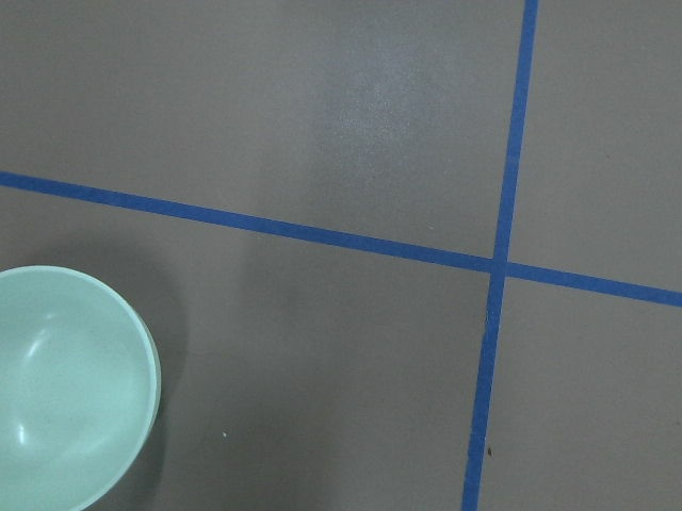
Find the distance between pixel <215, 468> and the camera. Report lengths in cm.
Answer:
Approx. 30.9 cm.
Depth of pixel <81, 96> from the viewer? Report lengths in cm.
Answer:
Approx. 34.8 cm.
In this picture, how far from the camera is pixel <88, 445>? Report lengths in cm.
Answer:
Approx. 29.7 cm.
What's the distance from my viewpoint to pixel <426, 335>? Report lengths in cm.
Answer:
Approx. 32.7 cm.
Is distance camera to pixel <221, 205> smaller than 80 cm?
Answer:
Yes.
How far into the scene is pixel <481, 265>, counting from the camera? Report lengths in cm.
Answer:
Approx. 33.6 cm.
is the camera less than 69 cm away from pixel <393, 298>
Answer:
Yes.
